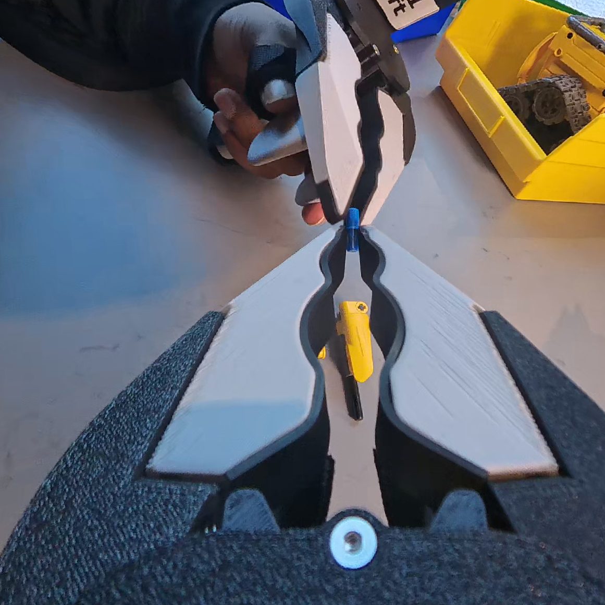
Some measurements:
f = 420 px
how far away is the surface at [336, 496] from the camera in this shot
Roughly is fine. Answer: 19 cm
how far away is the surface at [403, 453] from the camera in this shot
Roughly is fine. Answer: 7 cm
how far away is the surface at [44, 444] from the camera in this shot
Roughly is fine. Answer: 18 cm
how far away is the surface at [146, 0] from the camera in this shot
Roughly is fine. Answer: 27 cm
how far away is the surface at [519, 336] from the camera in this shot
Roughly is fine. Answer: 8 cm
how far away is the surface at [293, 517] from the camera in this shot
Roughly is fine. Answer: 18 cm
